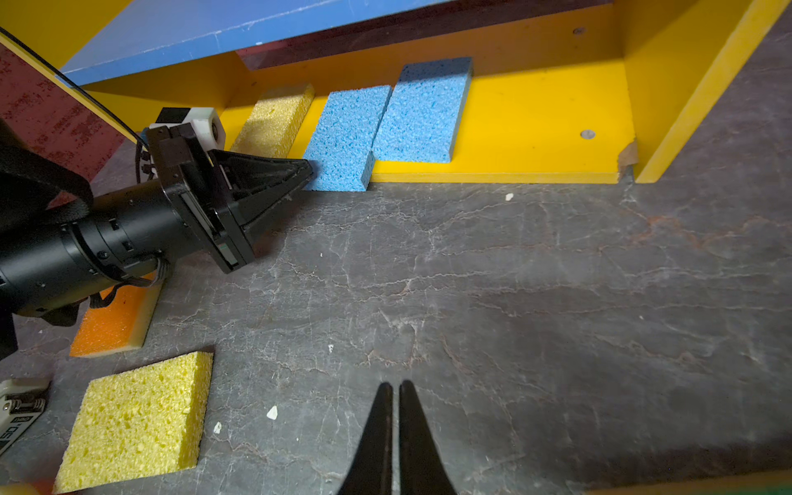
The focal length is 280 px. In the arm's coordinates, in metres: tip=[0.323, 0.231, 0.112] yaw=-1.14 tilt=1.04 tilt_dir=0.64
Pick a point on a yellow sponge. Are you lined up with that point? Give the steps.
Yellow sponge: at (138, 423)
Going straight down, the gripper lands at: (442, 411)
Error right in the image ≈ -0.233 m
Error up in the image ≈ -0.009 m
Image right, in the arm's axes = (cos(yaw), sin(yaw)) = (cos(-1.14), sin(-1.14)) = (0.418, -0.909)
Image up, in the arm's axes = (-sin(yaw), cos(yaw)) = (0.909, 0.418)
Move = error right × image right + error up × image up = -0.233 × (0.418, -0.909) + (-0.009) × (0.909, 0.418) = (-0.106, 0.208) m
Target = tip + move = (0.323, 0.231) + (-0.106, 0.208) = (0.217, 0.439) m
Length of the move = √((-0.106)² + 0.208²) = 0.233 m
Lined up (within 0.02 m)? 0.233 ≥ 0.02, so no
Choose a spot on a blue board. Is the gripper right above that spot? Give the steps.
Blue board: at (161, 33)
Going straight down, the gripper lands at: (442, 411)
Error right in the image ≈ -0.170 m
Error up in the image ≈ 0.232 m
Image right, in the arm's axes = (cos(yaw), sin(yaw)) = (cos(-1.14), sin(-1.14)) = (0.418, -0.909)
Image up, in the arm's axes = (-sin(yaw), cos(yaw)) = (0.909, 0.418)
Move = error right × image right + error up × image up = -0.170 × (0.418, -0.909) + 0.232 × (0.909, 0.418) = (0.140, 0.252) m
Target = tip + move = (0.323, 0.231) + (0.140, 0.252) = (0.463, 0.483) m
Length of the move = √(0.140² + 0.252²) = 0.288 m
Lined up (within 0.02 m)? 0.288 ≥ 0.02, so no
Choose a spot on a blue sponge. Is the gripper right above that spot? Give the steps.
Blue sponge: at (416, 136)
Going straight down, the gripper lands at: (442, 411)
Error right in the image ≈ 0.000 m
Error up in the image ≈ 0.201 m
Image right, in the arm's axes = (cos(yaw), sin(yaw)) = (cos(-1.14), sin(-1.14)) = (0.418, -0.909)
Image up, in the arm's axes = (-sin(yaw), cos(yaw)) = (0.909, 0.418)
Move = error right × image right + error up × image up = 0.000 × (0.418, -0.909) + 0.201 × (0.909, 0.418) = (0.183, 0.084) m
Target = tip + move = (0.323, 0.231) + (0.183, 0.084) = (0.506, 0.315) m
Length of the move = √(0.183² + 0.084²) = 0.201 m
Lined up (within 0.02 m)? 0.201 ≥ 0.02, so no
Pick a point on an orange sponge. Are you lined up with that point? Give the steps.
Orange sponge: at (114, 327)
Going straight down, the gripper lands at: (442, 411)
Error right in the image ≈ -0.303 m
Error up in the image ≈ 0.063 m
Image right, in the arm's axes = (cos(yaw), sin(yaw)) = (cos(-1.14), sin(-1.14)) = (0.418, -0.909)
Image up, in the arm's axes = (-sin(yaw), cos(yaw)) = (0.909, 0.418)
Move = error right × image right + error up × image up = -0.303 × (0.418, -0.909) + 0.063 × (0.909, 0.418) = (-0.069, 0.302) m
Target = tip + move = (0.323, 0.231) + (-0.069, 0.302) = (0.254, 0.533) m
Length of the move = √((-0.069)² + 0.302²) = 0.310 m
Lined up (within 0.02 m)? 0.310 ≥ 0.02, so no
